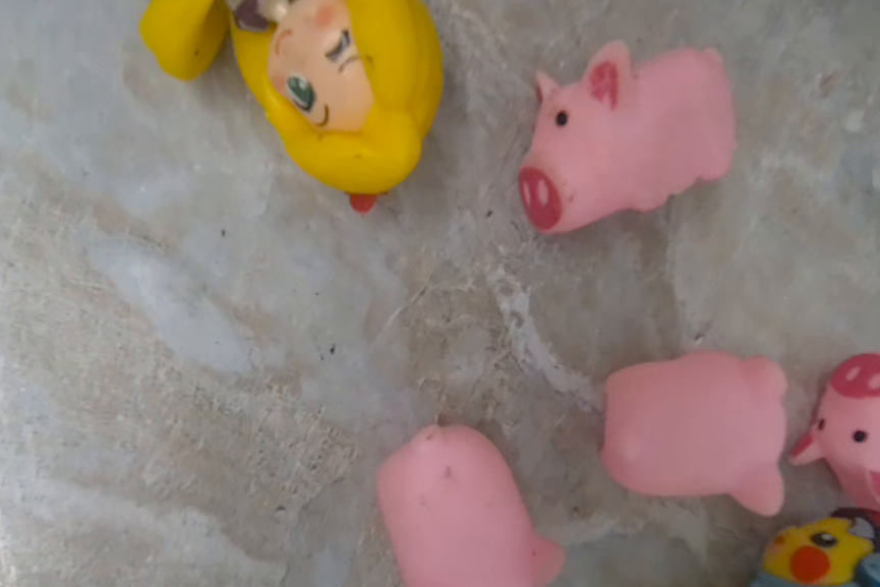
Query: If you use the small pink pig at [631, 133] as a reference, is the black-and-yellow creature on the left or the right in the photo?
Result: right
Query: Which is it in the photo: is the small pink pig up or down from the black-and-yellow creature?
Result: up
